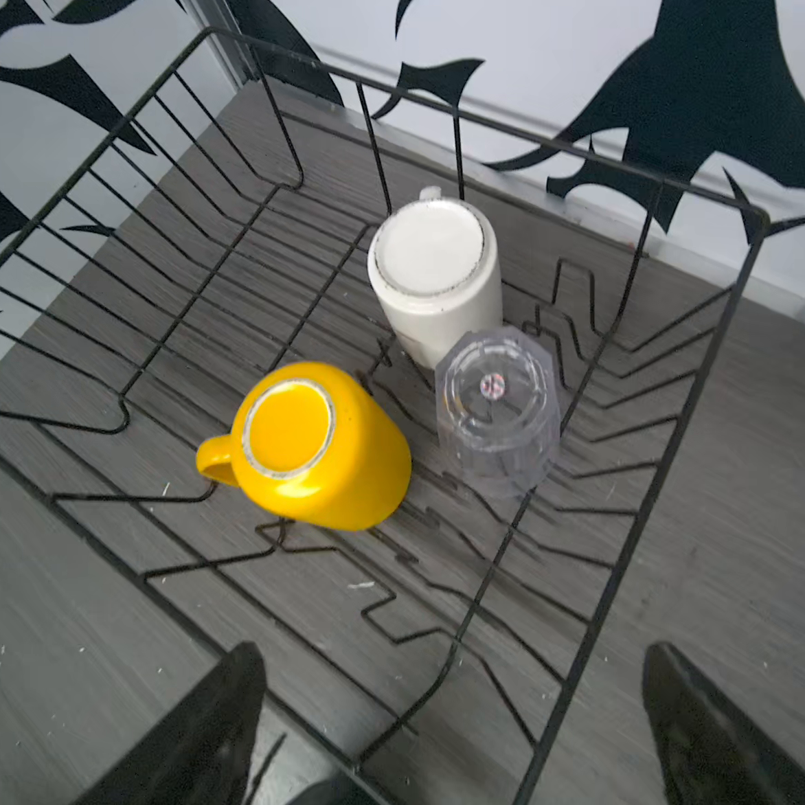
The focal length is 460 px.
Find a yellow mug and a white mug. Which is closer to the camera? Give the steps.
Yellow mug: at (313, 452), depth ≈ 22.8 cm
White mug: at (432, 263), depth ≈ 27.4 cm
Compare the depths: 22.8 < 27.4
Closer to the camera: yellow mug
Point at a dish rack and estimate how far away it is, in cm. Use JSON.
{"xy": [423, 626], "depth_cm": 31.1}
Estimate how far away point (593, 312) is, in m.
0.373
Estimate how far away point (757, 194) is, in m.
0.343
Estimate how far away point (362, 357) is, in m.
0.383
